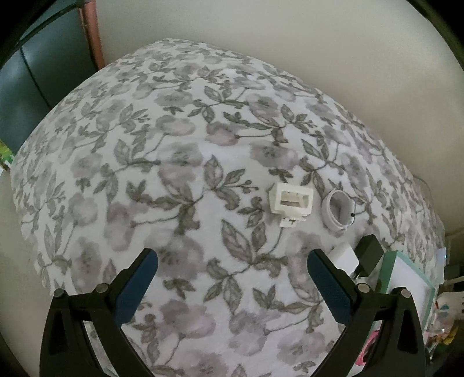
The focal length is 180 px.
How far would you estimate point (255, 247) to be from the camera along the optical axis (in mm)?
204

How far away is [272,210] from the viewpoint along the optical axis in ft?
0.69

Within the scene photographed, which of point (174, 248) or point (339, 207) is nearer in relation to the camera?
point (174, 248)

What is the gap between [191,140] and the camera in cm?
24.9

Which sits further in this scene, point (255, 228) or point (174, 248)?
point (255, 228)

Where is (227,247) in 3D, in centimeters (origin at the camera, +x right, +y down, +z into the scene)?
(-0.4, 5.6, 20.0)

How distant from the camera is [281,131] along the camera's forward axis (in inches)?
10.91

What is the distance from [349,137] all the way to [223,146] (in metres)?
0.27

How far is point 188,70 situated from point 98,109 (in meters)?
0.22

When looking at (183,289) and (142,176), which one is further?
(142,176)

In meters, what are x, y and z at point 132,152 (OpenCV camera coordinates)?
(-0.148, -0.070, 0.231)

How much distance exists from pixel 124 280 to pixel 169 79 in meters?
0.39

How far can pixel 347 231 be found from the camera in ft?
0.74

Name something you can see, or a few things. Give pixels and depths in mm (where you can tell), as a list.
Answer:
- white charger cube [345, 257]: 184 mm
- white smartwatch [339, 209]: 236 mm
- black plug adapter [368, 255]: 187 mm
- teal-rimmed tray [387, 275]
- dark cabinet [35, 87]

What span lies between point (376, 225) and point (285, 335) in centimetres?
23.5

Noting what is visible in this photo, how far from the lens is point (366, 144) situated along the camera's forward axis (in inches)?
12.01

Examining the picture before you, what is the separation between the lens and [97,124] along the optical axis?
0.25 metres

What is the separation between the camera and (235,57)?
374 millimetres
